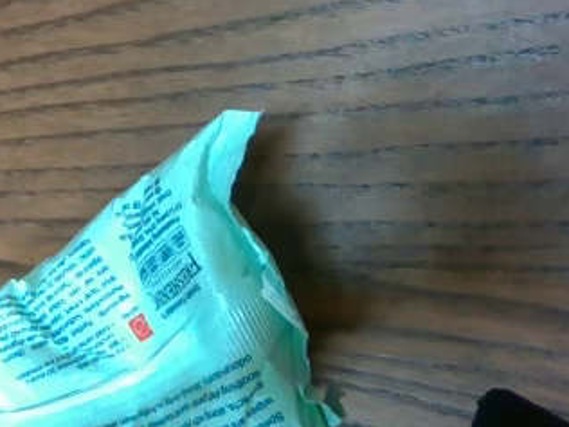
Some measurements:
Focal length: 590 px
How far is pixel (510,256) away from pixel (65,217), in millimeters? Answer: Approximately 108 millimeters.
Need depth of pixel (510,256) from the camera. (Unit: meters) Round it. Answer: Approximately 0.13 meters.
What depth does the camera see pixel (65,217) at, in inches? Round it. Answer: Approximately 6 inches.
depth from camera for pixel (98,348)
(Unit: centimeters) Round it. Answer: Approximately 12 centimeters.
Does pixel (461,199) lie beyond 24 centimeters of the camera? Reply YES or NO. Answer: NO.
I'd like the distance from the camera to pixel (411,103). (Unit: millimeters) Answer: Approximately 131 millimeters.
